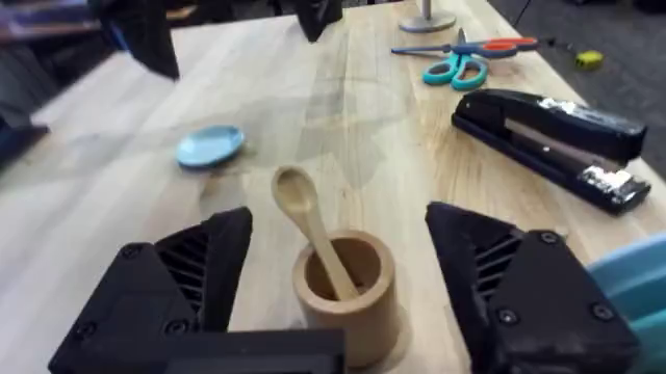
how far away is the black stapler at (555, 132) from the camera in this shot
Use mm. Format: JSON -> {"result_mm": 311}
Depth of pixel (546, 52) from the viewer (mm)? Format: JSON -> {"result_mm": 2557}
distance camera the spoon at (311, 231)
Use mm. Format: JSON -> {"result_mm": 220}
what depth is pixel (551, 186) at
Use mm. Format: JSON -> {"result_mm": 320}
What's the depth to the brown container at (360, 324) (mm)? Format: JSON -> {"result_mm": 200}
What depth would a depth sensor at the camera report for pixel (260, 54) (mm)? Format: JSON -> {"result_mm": 679}
